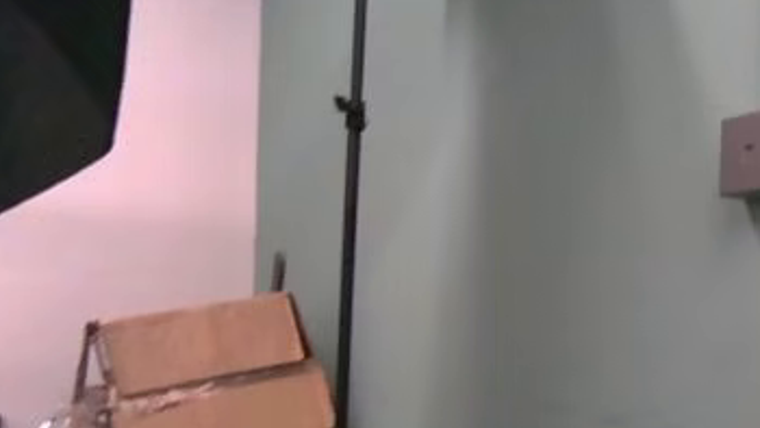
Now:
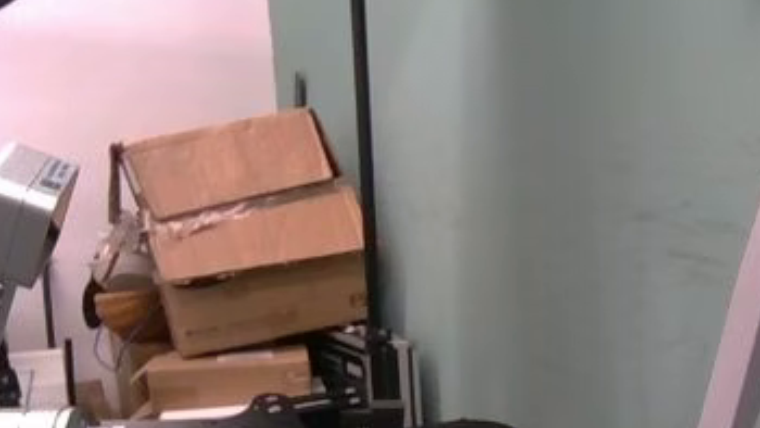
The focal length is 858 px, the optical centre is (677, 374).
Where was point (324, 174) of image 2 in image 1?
[296, 356]
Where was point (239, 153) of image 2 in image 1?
[214, 334]
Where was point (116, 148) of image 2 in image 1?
[91, 326]
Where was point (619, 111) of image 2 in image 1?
[591, 321]
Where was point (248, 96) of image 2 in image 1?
[226, 269]
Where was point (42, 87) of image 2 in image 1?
[23, 259]
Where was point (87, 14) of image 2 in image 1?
[80, 193]
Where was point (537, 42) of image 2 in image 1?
[515, 251]
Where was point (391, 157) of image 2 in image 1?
[364, 342]
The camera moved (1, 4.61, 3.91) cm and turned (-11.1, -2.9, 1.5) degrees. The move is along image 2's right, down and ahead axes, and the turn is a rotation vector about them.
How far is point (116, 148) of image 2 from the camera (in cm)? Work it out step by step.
In image 1: (91, 326)
Lens distortion: too large to triangulate
Depth ≈ 163.9 cm
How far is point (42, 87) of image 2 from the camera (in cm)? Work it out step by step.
In image 1: (23, 259)
Lens distortion: too large to triangulate
Depth ≈ 218.7 cm
